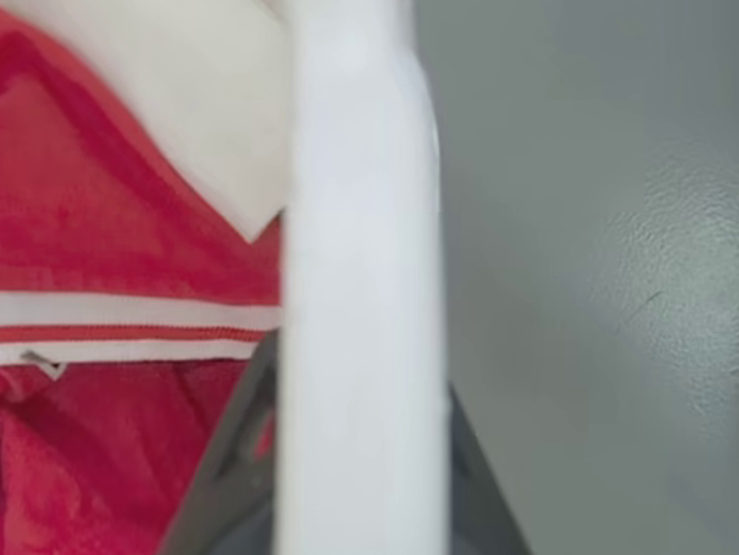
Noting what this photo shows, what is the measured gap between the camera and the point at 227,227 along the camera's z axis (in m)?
0.159

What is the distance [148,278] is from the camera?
5.85 inches

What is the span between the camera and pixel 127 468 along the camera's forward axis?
16.0 centimetres

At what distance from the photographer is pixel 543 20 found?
1.000 feet

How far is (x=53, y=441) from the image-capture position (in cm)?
15.4

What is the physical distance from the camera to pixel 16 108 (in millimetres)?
142

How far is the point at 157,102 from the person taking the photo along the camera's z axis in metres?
0.151

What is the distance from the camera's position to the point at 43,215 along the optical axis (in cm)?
14.4
